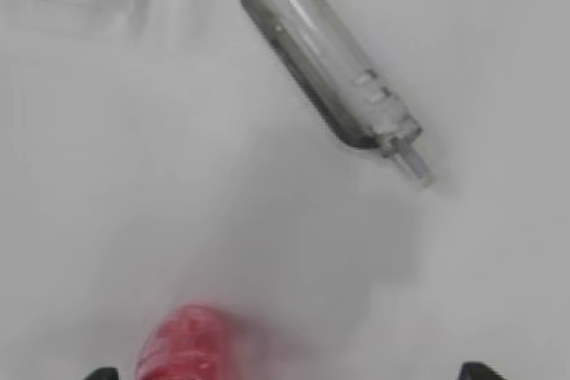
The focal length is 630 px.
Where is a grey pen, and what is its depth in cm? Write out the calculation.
Position in the image: (328, 62)
Edges: (305, 92), (362, 49)
Size in pixels = √((362 − 305)² + (92 − 49)²) = 71 px
Physical size ≈ 1.5 cm
Depth = focal length × physical size ÷ size in pixels = 630 × 1.5 ÷ 71 = 13.3 cm
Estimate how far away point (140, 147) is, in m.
0.150
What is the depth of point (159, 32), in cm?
14.4
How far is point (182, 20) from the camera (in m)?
0.143
